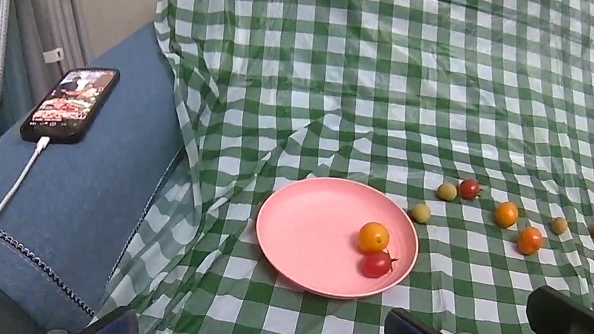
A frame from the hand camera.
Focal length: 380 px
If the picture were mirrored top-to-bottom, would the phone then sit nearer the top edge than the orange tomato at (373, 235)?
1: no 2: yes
1: no
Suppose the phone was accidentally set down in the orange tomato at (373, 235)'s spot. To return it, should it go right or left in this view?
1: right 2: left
2: left
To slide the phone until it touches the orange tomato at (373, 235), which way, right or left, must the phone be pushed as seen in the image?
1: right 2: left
1: right
